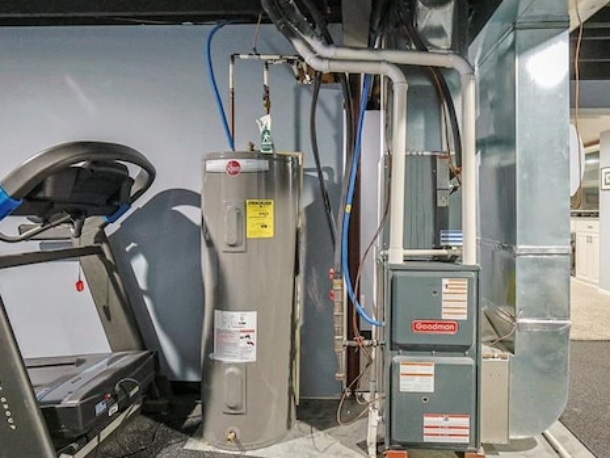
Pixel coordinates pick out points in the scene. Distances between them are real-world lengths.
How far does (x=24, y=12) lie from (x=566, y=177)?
285 centimetres

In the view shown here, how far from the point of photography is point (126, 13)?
7.91 ft

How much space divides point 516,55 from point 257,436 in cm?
205

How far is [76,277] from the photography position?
2696mm

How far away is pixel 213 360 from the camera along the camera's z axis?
2.09 metres

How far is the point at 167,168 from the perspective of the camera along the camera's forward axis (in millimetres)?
2608

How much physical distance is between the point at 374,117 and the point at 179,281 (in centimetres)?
154

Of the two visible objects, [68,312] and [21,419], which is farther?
[68,312]

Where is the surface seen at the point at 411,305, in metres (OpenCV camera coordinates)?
(0.42, 0.30, 1.73)

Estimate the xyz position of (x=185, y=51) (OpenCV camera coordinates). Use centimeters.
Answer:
(-68, -102, 258)

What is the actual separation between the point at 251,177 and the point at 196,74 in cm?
94

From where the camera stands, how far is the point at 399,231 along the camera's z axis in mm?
1782

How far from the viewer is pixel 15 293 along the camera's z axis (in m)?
2.74

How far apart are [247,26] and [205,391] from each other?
1.97m

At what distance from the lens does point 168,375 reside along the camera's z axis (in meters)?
2.66

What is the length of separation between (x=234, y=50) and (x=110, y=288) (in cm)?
147

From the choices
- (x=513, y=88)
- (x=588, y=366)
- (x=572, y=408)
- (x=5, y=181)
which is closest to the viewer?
(x=5, y=181)

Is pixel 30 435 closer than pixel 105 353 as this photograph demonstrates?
Yes

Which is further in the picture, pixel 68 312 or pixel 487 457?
pixel 68 312

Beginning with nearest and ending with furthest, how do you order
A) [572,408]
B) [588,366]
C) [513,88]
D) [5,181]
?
[5,181] < [513,88] < [572,408] < [588,366]

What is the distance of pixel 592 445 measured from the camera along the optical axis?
198cm

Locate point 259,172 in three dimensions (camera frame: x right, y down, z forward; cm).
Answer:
(-20, -26, 202)

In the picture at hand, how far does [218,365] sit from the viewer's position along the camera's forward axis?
208 cm
